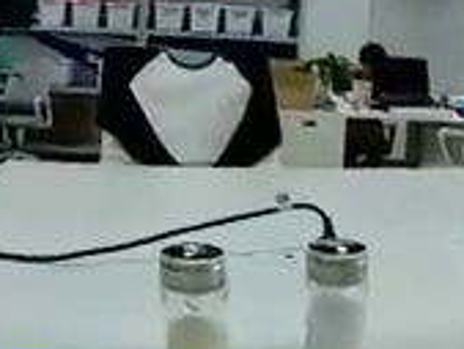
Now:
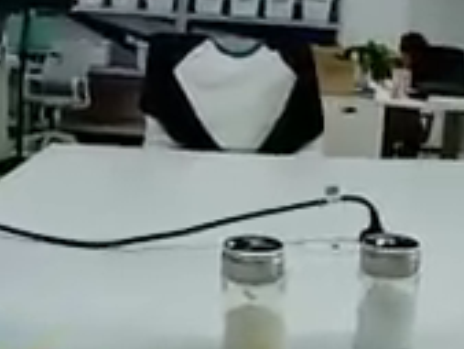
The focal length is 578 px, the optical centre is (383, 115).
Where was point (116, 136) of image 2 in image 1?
[77, 154]
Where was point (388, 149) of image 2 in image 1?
[350, 162]
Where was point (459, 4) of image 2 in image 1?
[419, 14]
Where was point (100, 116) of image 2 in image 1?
[62, 137]
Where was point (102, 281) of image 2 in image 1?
[48, 295]
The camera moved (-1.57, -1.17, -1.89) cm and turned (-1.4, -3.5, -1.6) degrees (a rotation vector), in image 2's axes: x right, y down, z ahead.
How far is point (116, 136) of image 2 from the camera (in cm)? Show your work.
Match in image 1: (77, 154)
Lens distortion: too large to triangulate
Depth ≈ 445.6 cm
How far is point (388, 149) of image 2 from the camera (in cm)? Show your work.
Match in image 1: (350, 162)
Lens distortion: small
With the camera's turn undone = (350, 162) rotated by (1.4, 3.5, 1.6) degrees = (384, 147)
Disparity in x = 384 - 388 = -4 px, too small to triangulate
Depth ≈ 389.2 cm
